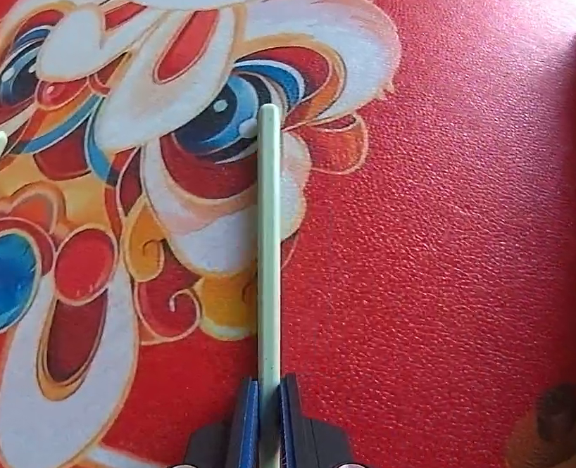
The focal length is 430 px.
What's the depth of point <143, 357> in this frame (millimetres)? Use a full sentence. The estimated depth of point <143, 357> from the camera is 127 millimetres.
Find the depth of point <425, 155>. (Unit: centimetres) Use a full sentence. From the lens, point <425, 155> is about 15.1 centimetres away.
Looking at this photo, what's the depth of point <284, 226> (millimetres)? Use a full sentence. Point <284, 226> lies at roughly 142 millimetres from the camera.
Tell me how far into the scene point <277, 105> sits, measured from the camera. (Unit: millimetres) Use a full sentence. Point <277, 105> sits 159 millimetres from the camera.
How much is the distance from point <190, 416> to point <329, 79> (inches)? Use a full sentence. A straight line from point <190, 416> to point <329, 79> would be 5.2 inches long.
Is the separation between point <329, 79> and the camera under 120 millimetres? no
